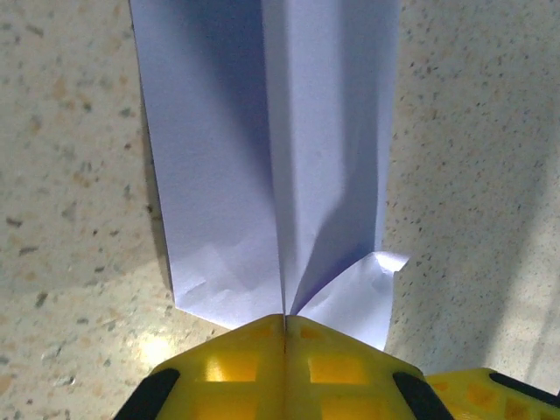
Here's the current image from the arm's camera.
Q: I'd like to know which is nearer the camera: the spot at (437, 143) or the spot at (545, 329). Answer in JSON.
A: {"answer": "spot at (437, 143)"}
Q: How far does the folded pale lilac paper sheet at (262, 158) lie from the point of view of this shot? (in inches) A rough figure will do. Answer in JSON.
A: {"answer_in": 5}
Q: Give me the direct distance from the spot at (545, 329) to the folded pale lilac paper sheet at (262, 158). (in inches) A rough figure will do. Answer in JSON.
A: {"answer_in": 16}
Q: What's the z-distance of the spot at (407, 44) from the camera? (in inches) A rough figure will do. Answer in JSON.
A: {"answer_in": 5}
Q: Depth estimate for the spot at (518, 90), please. (in inches) A rough figure will do. Answer in JSON.
A: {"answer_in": 8}
